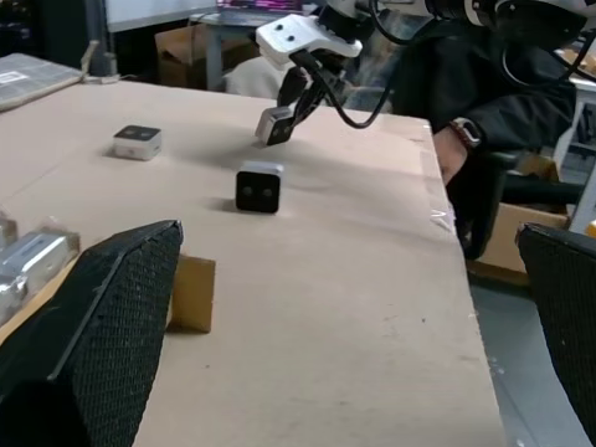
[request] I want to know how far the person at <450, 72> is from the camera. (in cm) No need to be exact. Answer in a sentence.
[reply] The camera's distance to the person at <450, 72> comes out to 90 cm.
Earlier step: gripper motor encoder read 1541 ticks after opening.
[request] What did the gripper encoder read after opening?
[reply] The gripper encoder read 1541 ticks after opening.
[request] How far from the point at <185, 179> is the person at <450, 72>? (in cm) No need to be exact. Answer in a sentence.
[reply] In the real scene, the person at <450, 72> and the point at <185, 179> are separated by 62 cm, point to point.
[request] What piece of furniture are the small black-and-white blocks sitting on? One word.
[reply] Table
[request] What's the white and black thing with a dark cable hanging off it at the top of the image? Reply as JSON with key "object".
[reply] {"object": "robot arm"}
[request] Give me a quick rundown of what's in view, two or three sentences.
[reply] A large tan work surface fills most of the view, with a few small black-and-white blocks on it and some clear-wrapped items at the left. At the back, a white and black robot arm reaches down to one of the blocks, and a person in dark clothing sits at the right. Two black textured gripper fingers show at the left and right edges.
